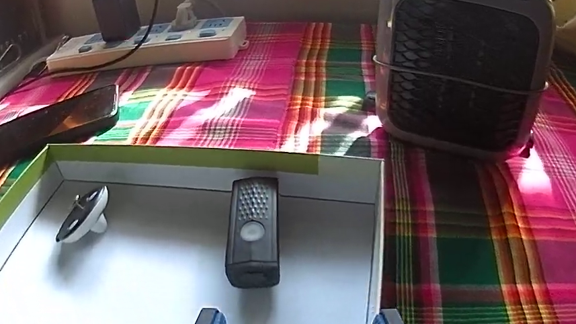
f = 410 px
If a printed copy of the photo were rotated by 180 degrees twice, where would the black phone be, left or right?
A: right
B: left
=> B
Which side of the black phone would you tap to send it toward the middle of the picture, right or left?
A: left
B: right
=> A
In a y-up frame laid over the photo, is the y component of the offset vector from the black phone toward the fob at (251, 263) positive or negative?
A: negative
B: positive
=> A
